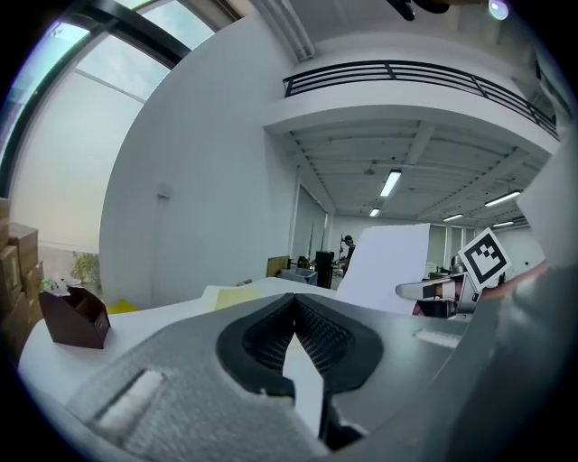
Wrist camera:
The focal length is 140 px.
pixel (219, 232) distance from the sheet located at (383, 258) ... 123.3 centimeters
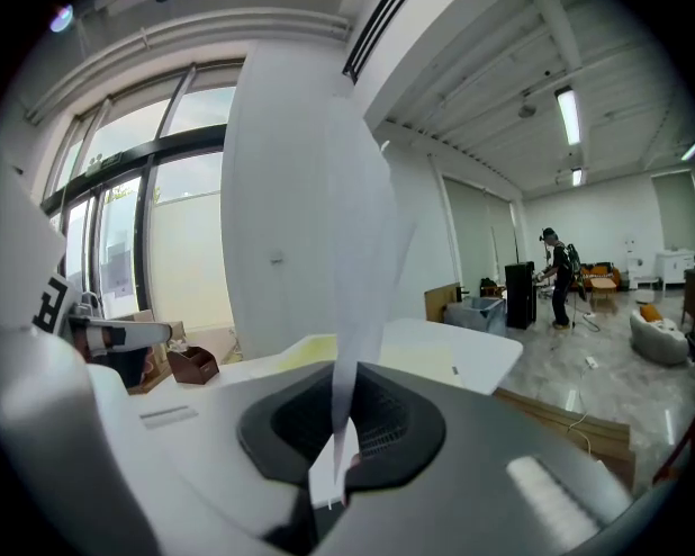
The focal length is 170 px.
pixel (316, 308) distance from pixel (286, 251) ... 48.9 centimeters
